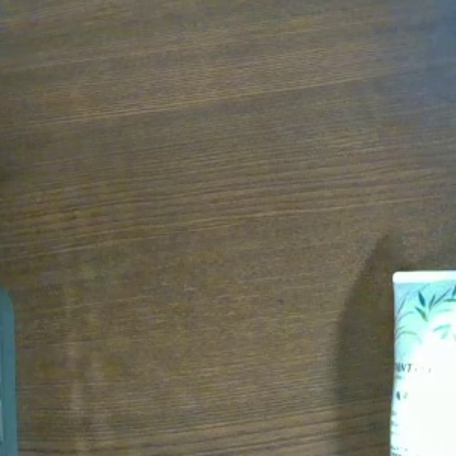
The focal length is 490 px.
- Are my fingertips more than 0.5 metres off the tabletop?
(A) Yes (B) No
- (B) No
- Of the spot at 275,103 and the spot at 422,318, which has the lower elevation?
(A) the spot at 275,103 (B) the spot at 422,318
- (A) the spot at 275,103
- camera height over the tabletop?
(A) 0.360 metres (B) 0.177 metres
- (A) 0.360 metres
